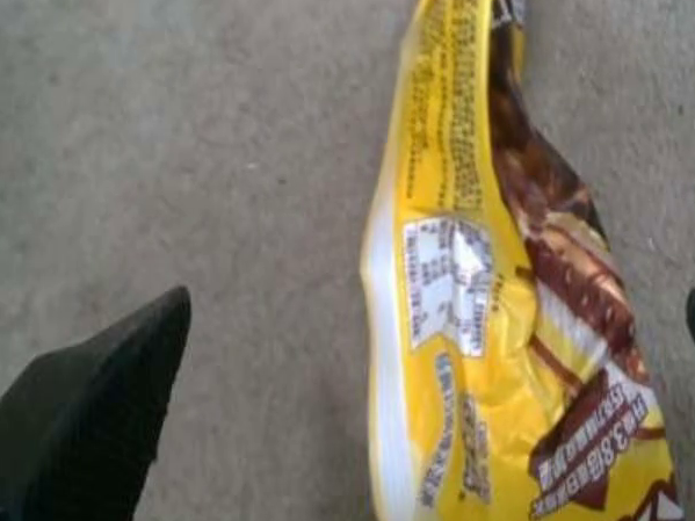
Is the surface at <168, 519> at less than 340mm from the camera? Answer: Yes.
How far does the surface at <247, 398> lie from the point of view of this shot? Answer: The camera is 157mm from the surface at <247, 398>.
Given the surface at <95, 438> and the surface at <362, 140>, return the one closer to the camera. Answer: The surface at <95, 438> is nearer.
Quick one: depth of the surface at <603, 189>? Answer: Maybe 170mm.
